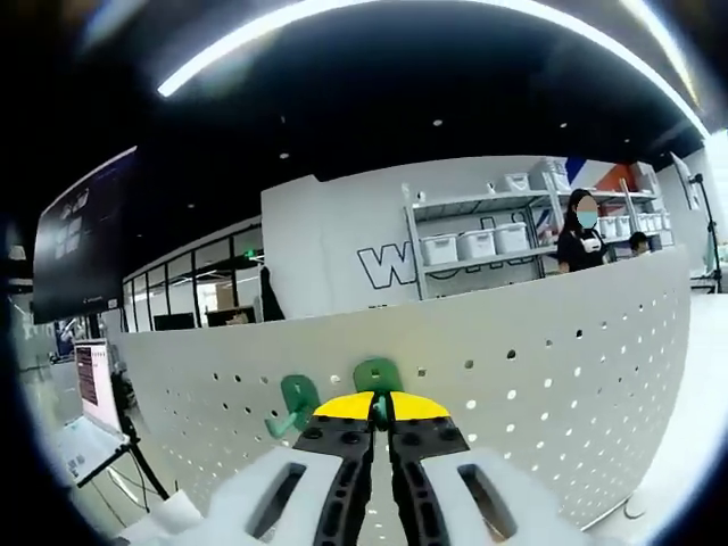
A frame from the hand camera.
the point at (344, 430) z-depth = 69 millimeters
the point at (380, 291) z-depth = 2605 millimeters
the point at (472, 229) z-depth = 2539 millimeters
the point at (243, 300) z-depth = 3303 millimeters
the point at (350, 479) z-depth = 47 millimeters
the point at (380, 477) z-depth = 125 millimeters
